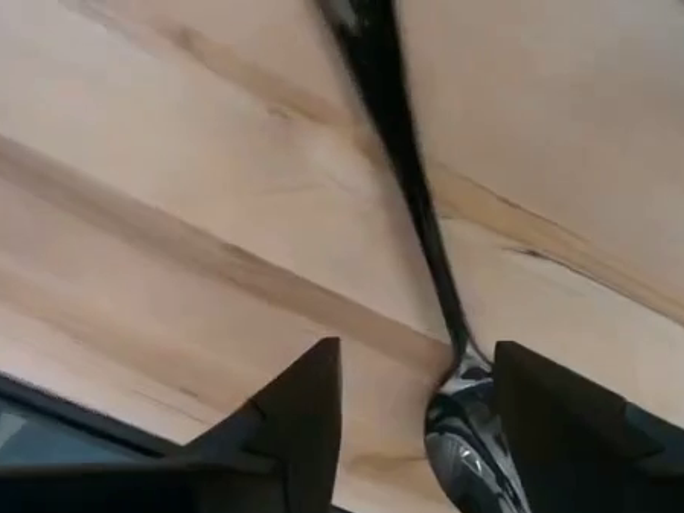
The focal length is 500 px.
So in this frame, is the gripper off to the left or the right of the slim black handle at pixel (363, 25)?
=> Right.
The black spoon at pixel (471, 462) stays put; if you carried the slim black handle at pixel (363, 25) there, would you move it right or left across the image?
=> Right.
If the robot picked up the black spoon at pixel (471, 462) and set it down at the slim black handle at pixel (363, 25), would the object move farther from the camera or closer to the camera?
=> Closer.
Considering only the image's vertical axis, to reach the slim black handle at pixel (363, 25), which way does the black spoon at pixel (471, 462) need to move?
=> Up.
